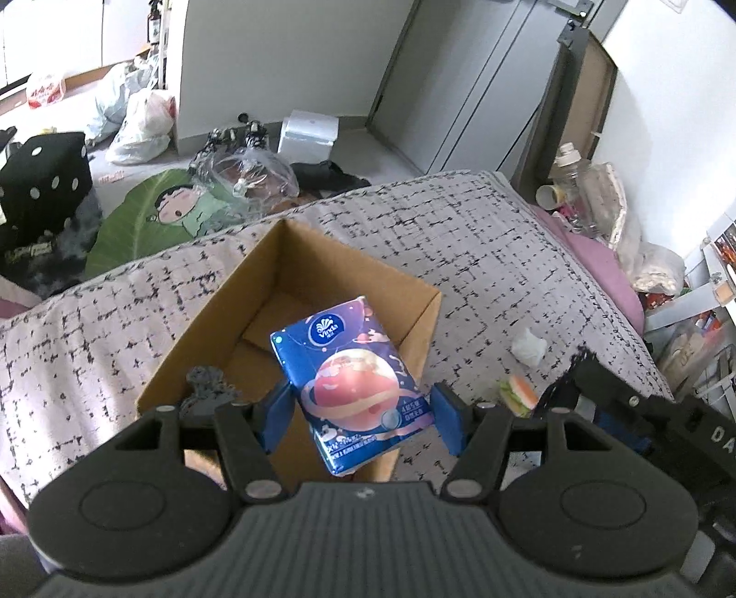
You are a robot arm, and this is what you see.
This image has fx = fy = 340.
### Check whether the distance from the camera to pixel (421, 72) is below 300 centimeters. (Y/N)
Y

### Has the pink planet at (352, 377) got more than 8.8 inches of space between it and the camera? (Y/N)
N

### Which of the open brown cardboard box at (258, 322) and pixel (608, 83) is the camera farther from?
pixel (608, 83)

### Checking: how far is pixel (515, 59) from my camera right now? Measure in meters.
0.85 meters

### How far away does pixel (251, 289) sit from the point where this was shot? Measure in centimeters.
28 centimeters

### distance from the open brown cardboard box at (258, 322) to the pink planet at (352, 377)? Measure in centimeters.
20 centimeters

